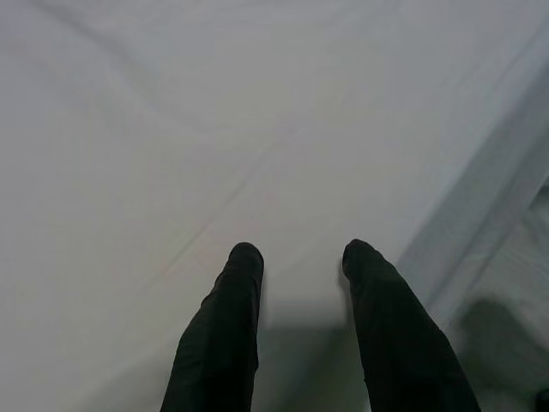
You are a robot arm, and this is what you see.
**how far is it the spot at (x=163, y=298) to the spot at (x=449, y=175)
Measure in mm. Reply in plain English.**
Straight-line distance, the spot at (x=163, y=298) to the spot at (x=449, y=175): 134 mm.

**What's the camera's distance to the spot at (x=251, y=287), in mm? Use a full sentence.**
From the lens, the spot at (x=251, y=287) is about 81 mm away.

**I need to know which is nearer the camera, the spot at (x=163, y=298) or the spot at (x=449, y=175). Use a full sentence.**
Comparing how far the spot at (x=163, y=298) and the spot at (x=449, y=175) are from the camera, the nearer is the spot at (x=163, y=298).

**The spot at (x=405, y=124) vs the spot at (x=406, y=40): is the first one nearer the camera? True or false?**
True.

